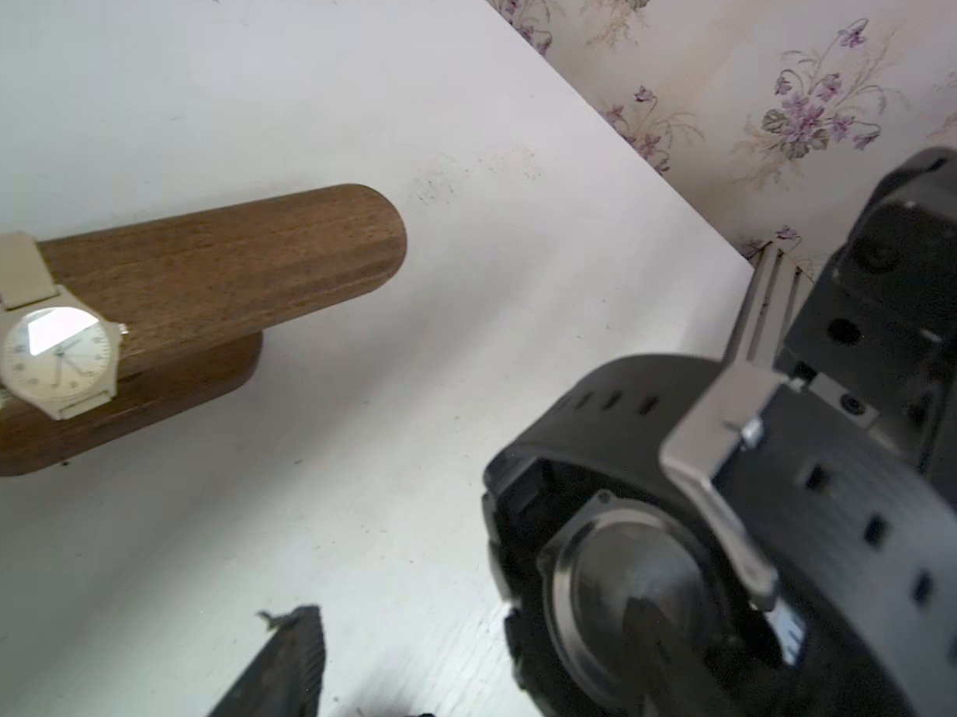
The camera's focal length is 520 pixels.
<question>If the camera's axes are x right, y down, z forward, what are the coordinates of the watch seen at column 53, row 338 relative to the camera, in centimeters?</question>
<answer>(-13.6, 0.1, 16.8)</answer>
